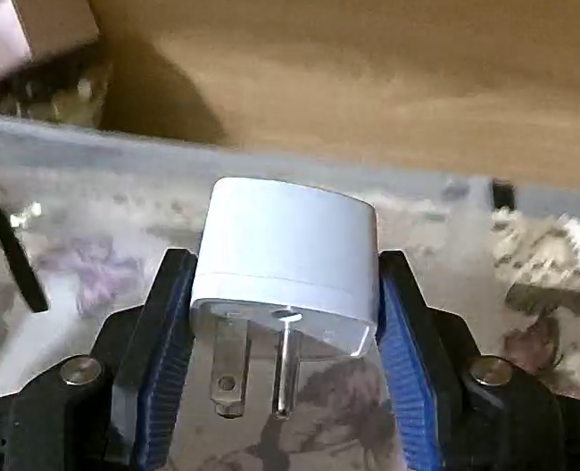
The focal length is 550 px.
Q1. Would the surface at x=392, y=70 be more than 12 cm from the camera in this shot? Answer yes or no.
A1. yes

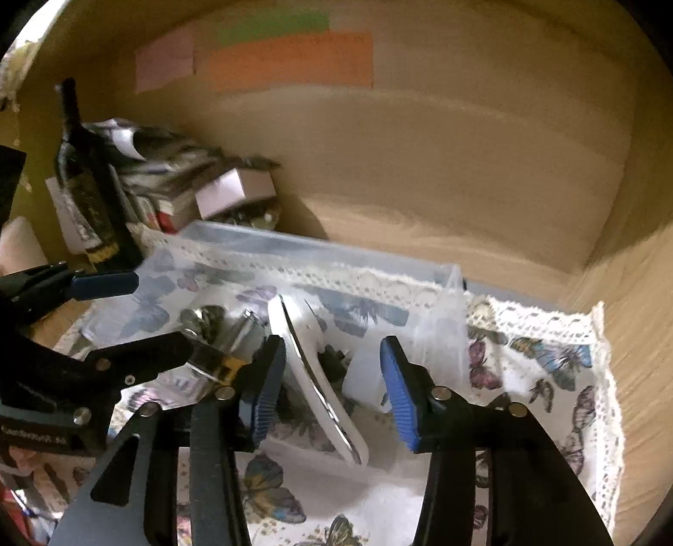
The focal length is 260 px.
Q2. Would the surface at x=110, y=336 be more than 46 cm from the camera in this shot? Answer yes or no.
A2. no

